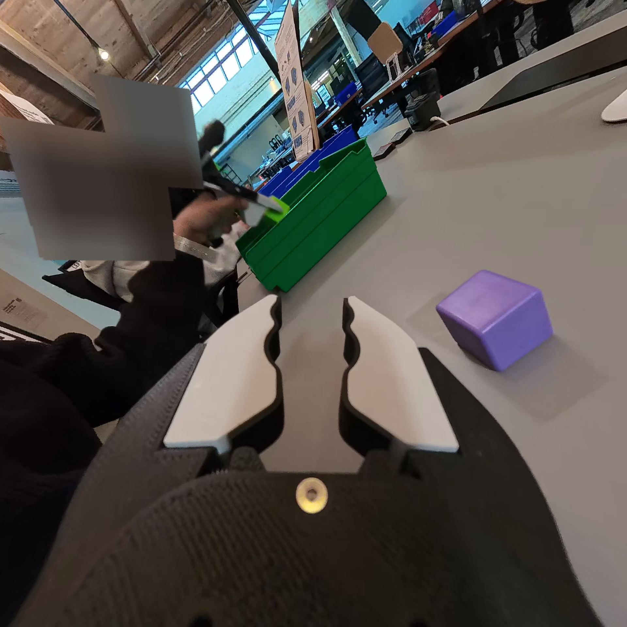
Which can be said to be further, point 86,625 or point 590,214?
point 590,214

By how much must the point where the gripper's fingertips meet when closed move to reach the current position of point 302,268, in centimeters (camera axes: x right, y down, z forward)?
(-1.9, -7.4, 32.7)

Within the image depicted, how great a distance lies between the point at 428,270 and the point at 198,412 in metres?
0.27

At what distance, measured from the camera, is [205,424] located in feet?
0.22

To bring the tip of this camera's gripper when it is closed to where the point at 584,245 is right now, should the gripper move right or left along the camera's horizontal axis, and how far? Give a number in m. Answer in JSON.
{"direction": "right", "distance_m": 0.192}

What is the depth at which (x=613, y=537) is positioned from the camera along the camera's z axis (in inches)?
4.02

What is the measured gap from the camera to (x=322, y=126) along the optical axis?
3.92m

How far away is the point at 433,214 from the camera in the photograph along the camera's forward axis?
0.34 m

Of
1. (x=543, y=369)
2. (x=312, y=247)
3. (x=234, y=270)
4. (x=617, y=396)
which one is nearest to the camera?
(x=617, y=396)

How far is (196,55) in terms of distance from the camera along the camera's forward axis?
4866 mm

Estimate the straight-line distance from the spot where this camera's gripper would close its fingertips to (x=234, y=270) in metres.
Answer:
0.94

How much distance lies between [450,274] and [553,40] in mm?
2229

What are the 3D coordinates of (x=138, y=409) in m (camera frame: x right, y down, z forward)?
(-0.047, 0.026, 0.071)

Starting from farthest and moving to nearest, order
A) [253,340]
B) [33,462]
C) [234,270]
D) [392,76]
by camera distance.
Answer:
[392,76] → [234,270] → [33,462] → [253,340]

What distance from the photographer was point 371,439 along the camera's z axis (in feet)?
0.23

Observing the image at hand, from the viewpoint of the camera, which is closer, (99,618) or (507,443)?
(99,618)

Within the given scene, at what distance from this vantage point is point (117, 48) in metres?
4.03

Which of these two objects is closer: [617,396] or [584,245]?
[617,396]

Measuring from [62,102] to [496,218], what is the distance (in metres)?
6.15

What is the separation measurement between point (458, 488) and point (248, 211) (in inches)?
19.82

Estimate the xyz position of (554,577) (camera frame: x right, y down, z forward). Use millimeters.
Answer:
(41, 45, 44)

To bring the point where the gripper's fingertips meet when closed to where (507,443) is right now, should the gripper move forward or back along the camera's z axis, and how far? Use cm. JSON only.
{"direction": "back", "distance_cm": 8.1}

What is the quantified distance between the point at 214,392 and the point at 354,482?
0.147 ft

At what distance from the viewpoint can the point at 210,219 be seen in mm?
440

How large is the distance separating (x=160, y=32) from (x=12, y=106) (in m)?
4.98

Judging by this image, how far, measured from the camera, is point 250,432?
2.65 inches

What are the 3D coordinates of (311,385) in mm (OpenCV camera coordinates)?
(-2, 75, 272)
